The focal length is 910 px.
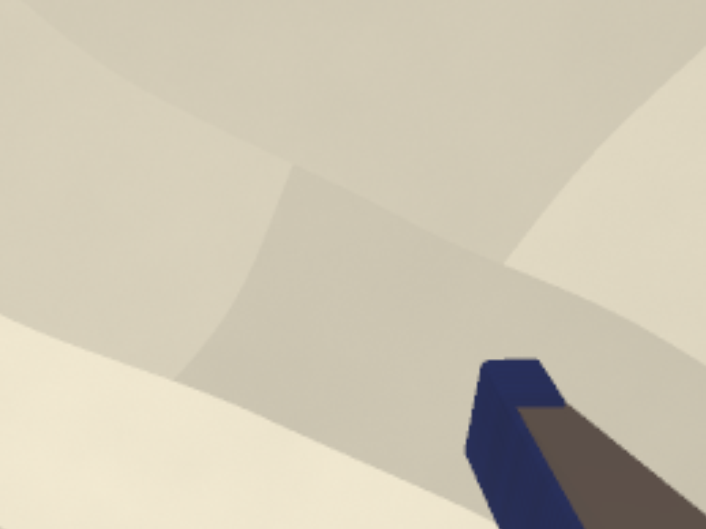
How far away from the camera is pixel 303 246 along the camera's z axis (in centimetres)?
17.3

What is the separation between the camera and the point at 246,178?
0.164 metres

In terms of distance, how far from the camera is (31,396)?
17.6 cm

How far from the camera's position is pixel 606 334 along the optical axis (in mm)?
194

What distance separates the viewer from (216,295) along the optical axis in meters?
0.174
